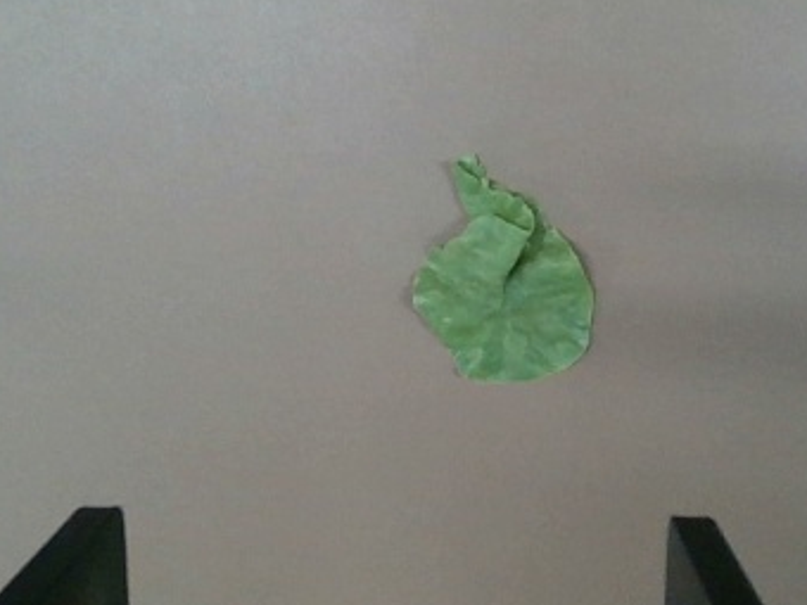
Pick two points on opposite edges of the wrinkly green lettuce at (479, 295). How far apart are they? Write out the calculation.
Actual size ≈ 10.2 cm
Opposite edges: (436, 336), (552, 227)
Size in the image = √((552 - 436)² + (336 - 227)²) = 159 px
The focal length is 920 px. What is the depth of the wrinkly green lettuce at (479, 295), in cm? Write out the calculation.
Depth = focal length × actual size / size in the image = 920 × 10.2 / 159 = 59.0 cm
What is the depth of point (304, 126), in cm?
58.2
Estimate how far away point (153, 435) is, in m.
0.613
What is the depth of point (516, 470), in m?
0.605
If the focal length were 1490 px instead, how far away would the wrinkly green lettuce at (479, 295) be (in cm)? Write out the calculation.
Depth = focal length × actual size / size in the image = 1490 × 10.2 / 159 = 95.6 cm
